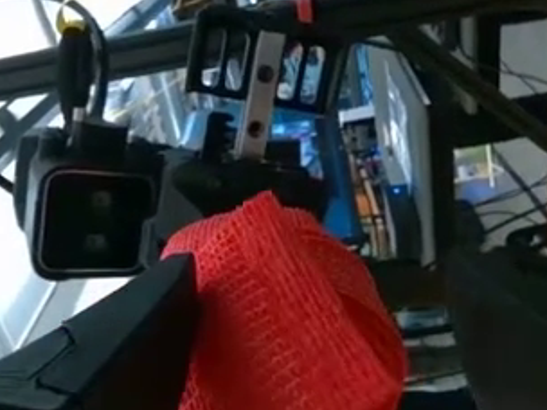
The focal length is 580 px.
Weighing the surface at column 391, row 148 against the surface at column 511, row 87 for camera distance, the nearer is the surface at column 511, row 87.
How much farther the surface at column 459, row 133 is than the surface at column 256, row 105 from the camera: 0.808 m.
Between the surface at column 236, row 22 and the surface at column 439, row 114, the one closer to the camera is the surface at column 236, row 22.
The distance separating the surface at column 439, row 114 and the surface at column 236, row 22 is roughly 0.853 m.
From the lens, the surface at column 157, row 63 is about 0.524 m away.
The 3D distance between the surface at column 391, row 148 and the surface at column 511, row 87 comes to 0.395 m.
